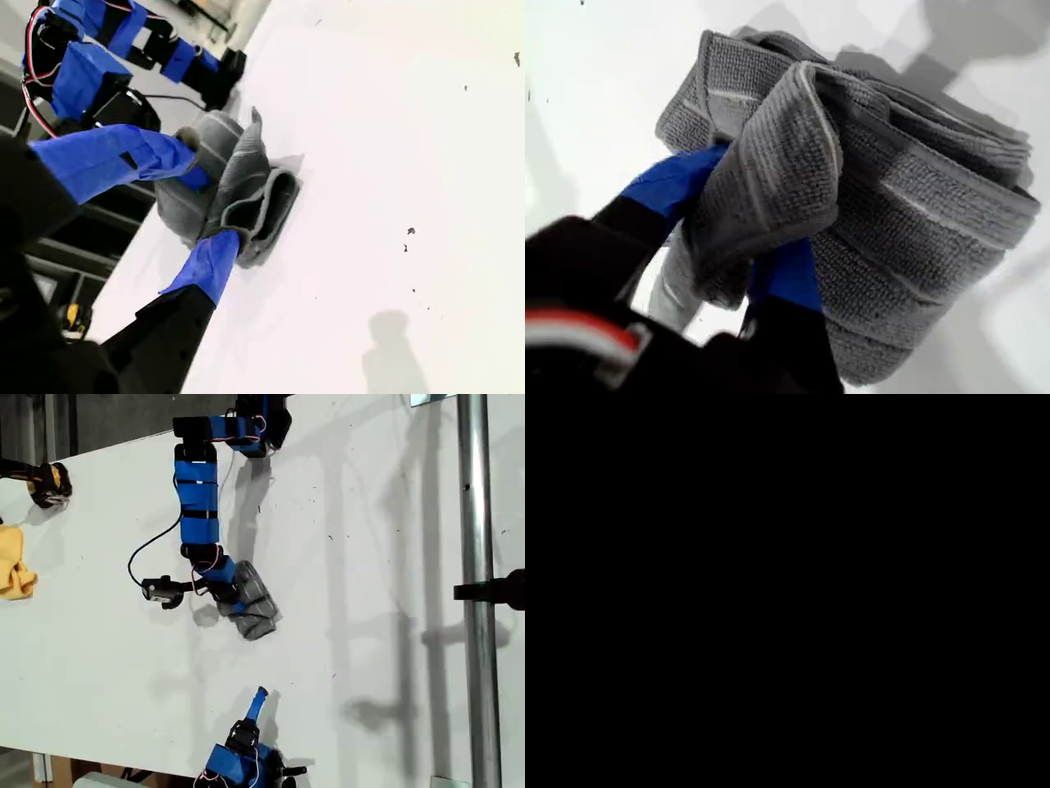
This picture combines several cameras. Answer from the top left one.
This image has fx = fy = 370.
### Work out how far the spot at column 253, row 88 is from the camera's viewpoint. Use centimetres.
47.8 centimetres

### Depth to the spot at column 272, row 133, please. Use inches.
14.4 inches

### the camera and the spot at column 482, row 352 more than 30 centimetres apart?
no

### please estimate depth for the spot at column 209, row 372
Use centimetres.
27.8 centimetres

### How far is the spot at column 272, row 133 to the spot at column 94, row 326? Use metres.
0.602 metres

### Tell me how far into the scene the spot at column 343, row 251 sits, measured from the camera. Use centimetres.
21.3 centimetres

